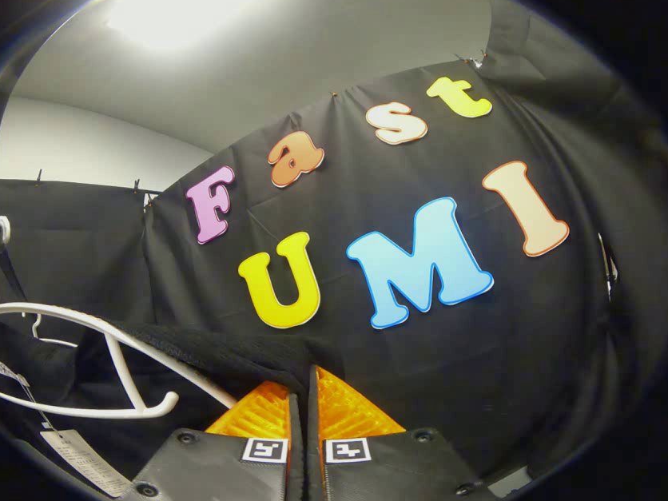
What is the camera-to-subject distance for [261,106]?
2.31 m

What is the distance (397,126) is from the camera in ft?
2.48

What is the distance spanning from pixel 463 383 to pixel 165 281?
1.22 m

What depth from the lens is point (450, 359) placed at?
0.53 metres

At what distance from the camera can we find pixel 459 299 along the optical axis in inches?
22.40

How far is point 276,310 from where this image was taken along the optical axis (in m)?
0.77

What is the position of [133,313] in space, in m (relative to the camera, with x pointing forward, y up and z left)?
(0.912, -0.342, 0.950)

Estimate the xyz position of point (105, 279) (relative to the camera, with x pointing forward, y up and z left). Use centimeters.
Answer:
(90.7, -16.0, 116.1)

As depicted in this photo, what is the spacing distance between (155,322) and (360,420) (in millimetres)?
1272

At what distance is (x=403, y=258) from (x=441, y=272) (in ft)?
0.35

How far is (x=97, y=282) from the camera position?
87.1cm

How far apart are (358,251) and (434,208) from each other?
25.3 centimetres

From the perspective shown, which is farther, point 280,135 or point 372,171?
point 280,135

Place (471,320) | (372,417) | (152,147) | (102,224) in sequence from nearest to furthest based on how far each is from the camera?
(372,417), (471,320), (102,224), (152,147)

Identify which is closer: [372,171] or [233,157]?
[372,171]

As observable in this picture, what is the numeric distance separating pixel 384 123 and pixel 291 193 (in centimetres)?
44.0

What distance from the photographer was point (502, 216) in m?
0.56

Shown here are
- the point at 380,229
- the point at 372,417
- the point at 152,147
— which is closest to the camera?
the point at 372,417

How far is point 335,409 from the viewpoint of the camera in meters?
0.09

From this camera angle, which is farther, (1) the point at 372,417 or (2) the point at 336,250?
(2) the point at 336,250

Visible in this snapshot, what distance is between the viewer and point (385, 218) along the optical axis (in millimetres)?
705

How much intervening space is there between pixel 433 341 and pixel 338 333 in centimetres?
26.1

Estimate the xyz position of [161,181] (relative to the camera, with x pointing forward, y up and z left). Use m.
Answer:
(2.492, 0.983, 2.075)
